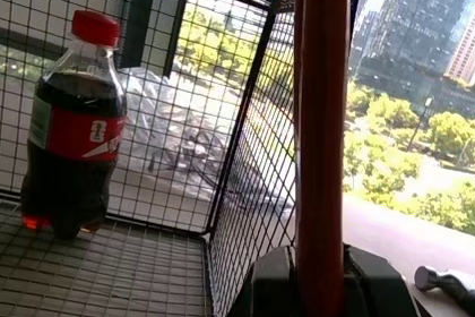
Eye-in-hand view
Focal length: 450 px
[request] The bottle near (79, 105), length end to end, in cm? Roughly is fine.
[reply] It comes to about 15 cm.
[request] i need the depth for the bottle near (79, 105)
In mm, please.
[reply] I'd say 278 mm.
